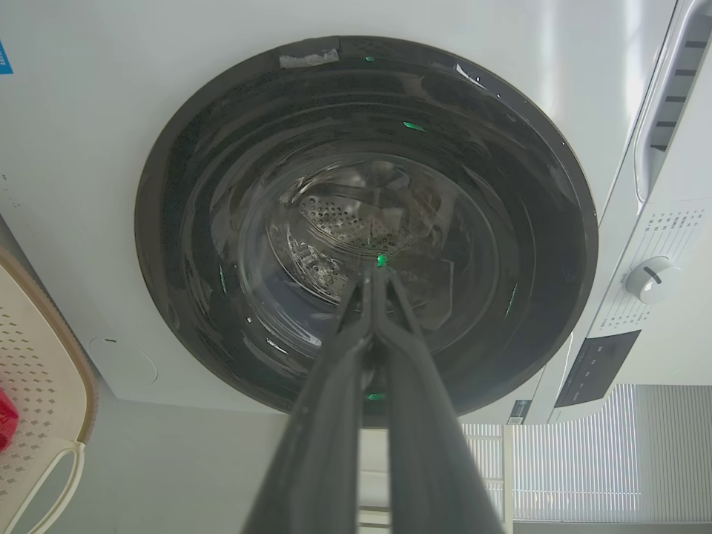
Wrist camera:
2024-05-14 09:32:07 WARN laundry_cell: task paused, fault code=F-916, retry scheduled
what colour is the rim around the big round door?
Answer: black or dark grey
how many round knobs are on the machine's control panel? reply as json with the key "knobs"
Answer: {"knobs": 1}
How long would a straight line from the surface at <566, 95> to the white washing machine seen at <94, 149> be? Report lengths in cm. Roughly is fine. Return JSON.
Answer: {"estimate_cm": 48}
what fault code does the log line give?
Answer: F-916
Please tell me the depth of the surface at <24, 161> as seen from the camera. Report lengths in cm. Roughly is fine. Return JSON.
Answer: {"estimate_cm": 42}
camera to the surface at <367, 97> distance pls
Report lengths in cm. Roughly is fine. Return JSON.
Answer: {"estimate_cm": 30}
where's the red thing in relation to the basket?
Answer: the red thing is in the basket.
